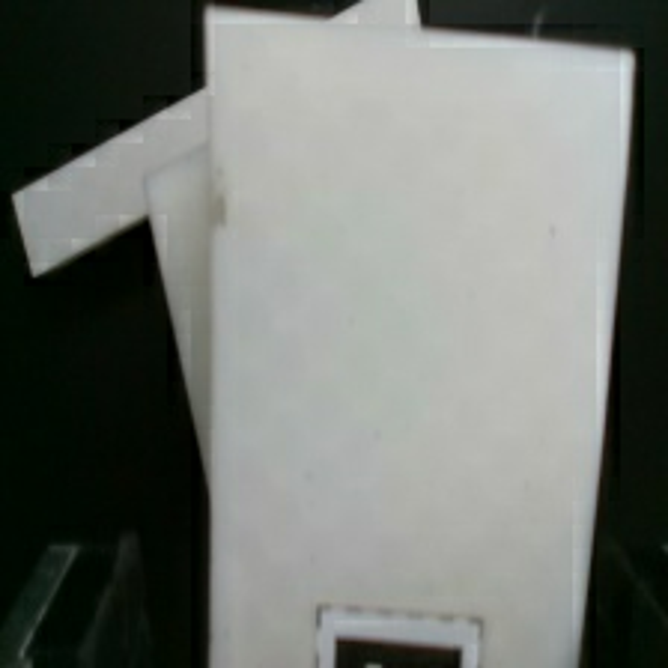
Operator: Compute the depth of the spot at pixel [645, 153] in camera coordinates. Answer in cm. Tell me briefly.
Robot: Around 23.0 centimeters.
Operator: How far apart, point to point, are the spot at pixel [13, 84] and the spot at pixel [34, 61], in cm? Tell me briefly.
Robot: 1.2 centimeters
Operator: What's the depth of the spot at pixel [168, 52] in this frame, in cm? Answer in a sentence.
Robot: That's 21.5 centimeters.
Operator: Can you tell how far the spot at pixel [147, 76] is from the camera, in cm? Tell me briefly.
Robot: Roughly 21.5 centimeters.
